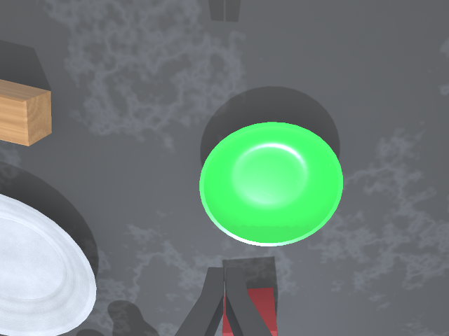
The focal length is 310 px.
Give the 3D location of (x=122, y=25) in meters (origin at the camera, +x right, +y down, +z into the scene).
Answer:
(-0.066, -0.092, 0.199)

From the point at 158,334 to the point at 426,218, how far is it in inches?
11.04

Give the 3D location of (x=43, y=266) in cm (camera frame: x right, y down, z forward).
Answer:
(-17.0, 9.3, 29.1)

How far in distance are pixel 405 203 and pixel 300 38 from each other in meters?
0.152

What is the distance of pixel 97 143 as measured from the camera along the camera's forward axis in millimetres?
237

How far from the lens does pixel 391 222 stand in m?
0.251

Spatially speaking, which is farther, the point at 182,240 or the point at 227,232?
the point at 182,240

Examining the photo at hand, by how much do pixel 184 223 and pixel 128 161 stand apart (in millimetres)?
70

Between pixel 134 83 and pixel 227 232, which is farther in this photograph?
pixel 227 232

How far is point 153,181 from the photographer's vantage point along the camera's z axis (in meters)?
0.248

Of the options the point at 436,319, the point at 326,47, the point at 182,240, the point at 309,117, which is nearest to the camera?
the point at 326,47

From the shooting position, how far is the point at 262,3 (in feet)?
0.621

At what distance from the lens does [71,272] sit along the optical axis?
28.5 cm

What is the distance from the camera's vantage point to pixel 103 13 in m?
0.197

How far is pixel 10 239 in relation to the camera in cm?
27.8

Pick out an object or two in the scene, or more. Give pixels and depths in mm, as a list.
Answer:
- block (24, 113): 198 mm
- plate (40, 275): 296 mm
- bowl (271, 184): 238 mm

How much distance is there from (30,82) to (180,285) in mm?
212

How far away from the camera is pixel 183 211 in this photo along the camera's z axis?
0.850 ft
